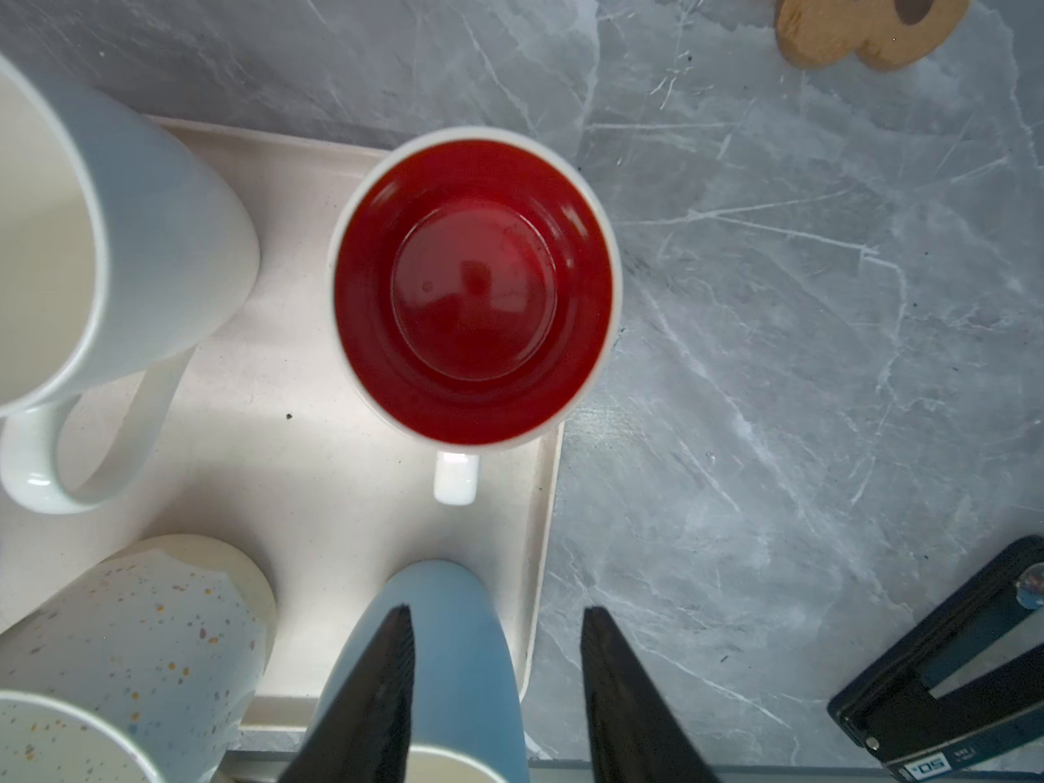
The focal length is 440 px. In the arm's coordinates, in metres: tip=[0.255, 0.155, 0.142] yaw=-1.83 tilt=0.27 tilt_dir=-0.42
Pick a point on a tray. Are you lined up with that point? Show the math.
Tray: at (278, 468)
Spot straight below the gripper: (489, 432)
Offset right in the image ≈ -0.103 m
Offset up in the image ≈ -0.015 m
Image right, in the arm's axes = (cos(yaw), sin(yaw)) = (cos(-1.83), sin(-1.83)) = (-0.256, -0.967)
Image up, in the arm's axes = (-sin(yaw), cos(yaw)) = (0.967, -0.256)
Move = offset right × image right + offset up × image up = -0.103 × (-0.256, -0.967) + (-0.015) × (0.967, -0.256) = (0.012, 0.103) m
Goal = tip + move = (0.255, 0.155) + (0.012, 0.103) = (0.267, 0.258) m
Length of the move = √(0.012² + 0.103²) = 0.104 m
Lined up (within 0.02 m)? 0.104 ≥ 0.02, so no
